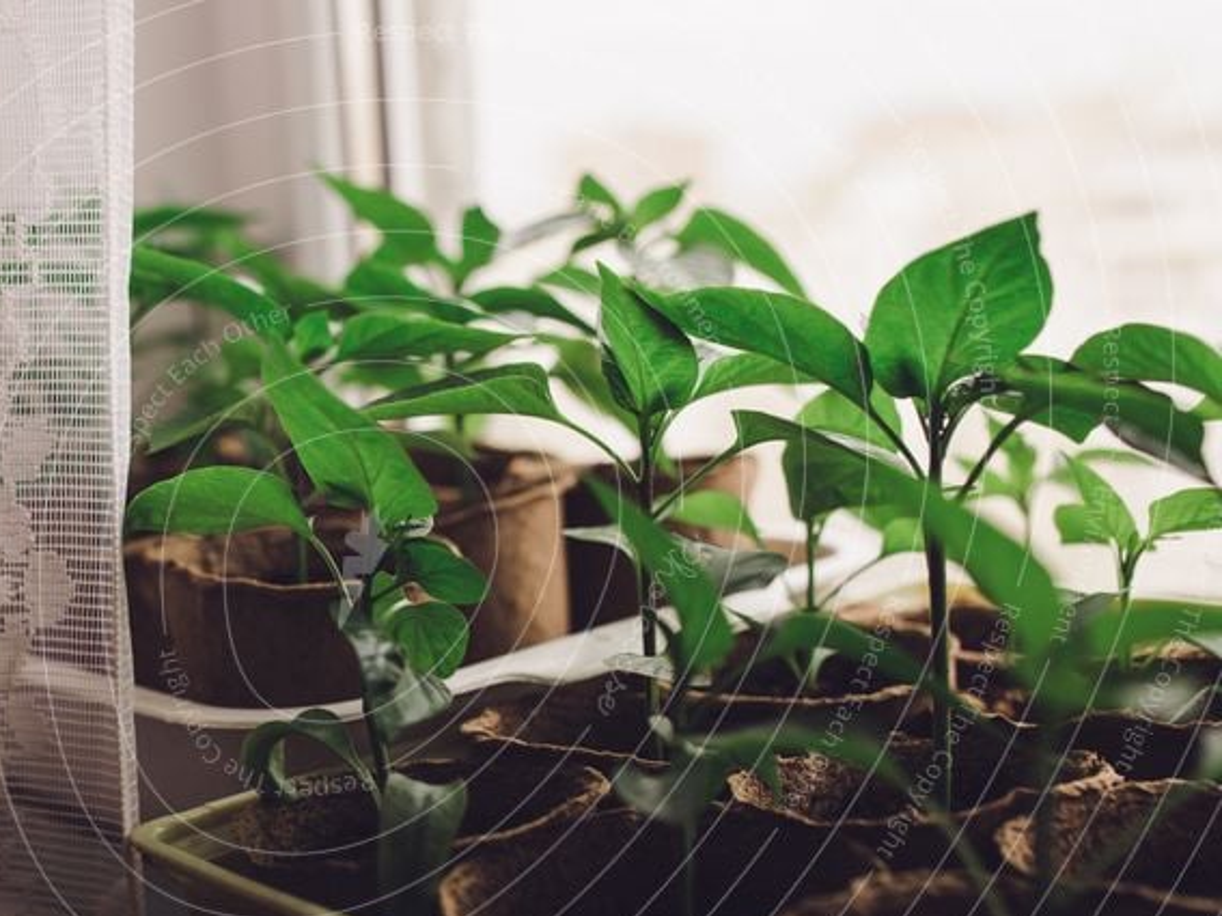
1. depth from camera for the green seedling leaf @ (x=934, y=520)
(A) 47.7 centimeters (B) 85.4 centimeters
(A)
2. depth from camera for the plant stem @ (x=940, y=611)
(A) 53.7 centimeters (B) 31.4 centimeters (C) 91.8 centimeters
(A)
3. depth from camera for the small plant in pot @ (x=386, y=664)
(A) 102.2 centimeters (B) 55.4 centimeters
(B)
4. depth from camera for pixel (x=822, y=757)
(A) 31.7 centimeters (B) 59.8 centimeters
(B)
